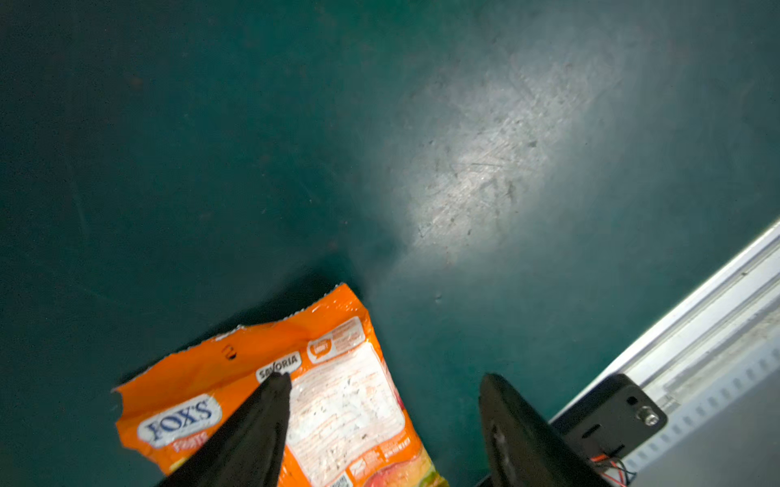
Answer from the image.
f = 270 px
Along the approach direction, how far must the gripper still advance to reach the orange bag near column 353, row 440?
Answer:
About 0.024 m
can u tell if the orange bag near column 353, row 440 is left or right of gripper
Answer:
Left
